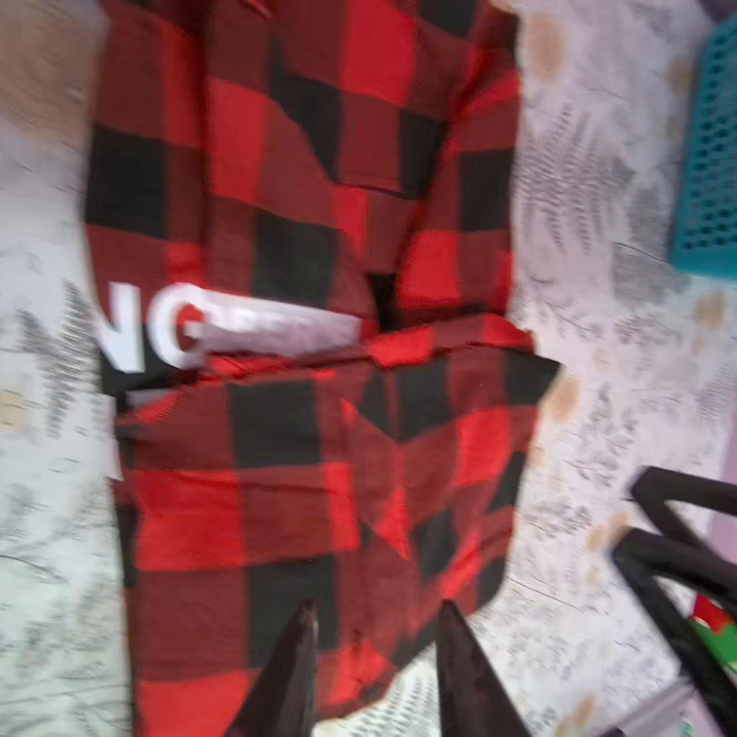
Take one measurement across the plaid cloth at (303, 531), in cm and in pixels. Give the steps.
Actual span ≈ 22.3 cm
Edge pixels: (133, 558), (516, 498)
Span in the image = √((516 − 133)² + (558 − 498)²) = 388 px
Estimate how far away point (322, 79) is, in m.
0.19
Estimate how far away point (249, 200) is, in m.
0.17
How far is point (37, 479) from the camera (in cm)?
17.3
